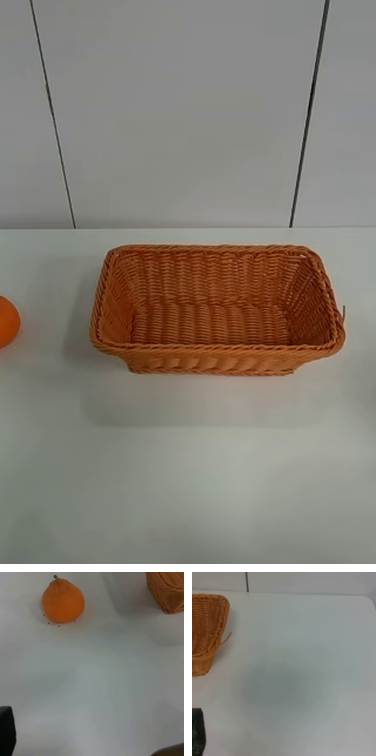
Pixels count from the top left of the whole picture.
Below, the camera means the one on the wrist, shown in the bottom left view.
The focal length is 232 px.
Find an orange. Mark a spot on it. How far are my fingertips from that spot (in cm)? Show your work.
Where the fingertips would meet: at (101, 722), depth ≈ 12.4 cm
Orange: at (62, 601), depth ≈ 42.4 cm
Forward = object depth − fingertip depth = 42.4 − 12.4 = 30.0 cm
Right of the fingertips ≈ -6.2 cm
Down from the fingertips ≈ -14.7 cm
Total distance = √(forward² + right² + down²) = √(30.0² + (-6.2)² + (-14.7)²) = 34.0 cm
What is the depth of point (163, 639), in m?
0.438
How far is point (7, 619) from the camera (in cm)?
48.9
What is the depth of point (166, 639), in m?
0.438
